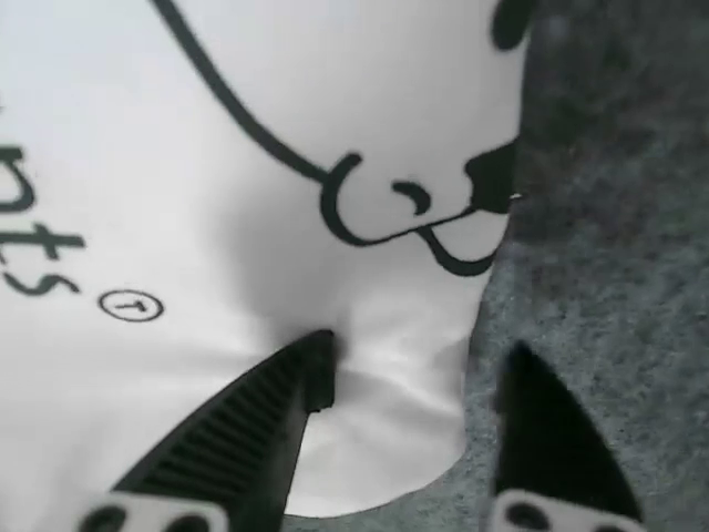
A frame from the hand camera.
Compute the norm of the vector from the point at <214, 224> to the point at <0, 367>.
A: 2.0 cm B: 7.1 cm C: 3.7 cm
B
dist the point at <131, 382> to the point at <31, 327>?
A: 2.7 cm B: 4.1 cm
A
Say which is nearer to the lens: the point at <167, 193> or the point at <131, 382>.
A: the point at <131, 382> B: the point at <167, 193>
B
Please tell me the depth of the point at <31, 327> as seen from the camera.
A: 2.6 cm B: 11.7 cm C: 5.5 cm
B
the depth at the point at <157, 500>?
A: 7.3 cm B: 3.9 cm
A
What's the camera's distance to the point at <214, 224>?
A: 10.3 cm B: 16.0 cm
A
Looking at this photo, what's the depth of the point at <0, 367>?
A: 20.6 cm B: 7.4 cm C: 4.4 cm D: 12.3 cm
D
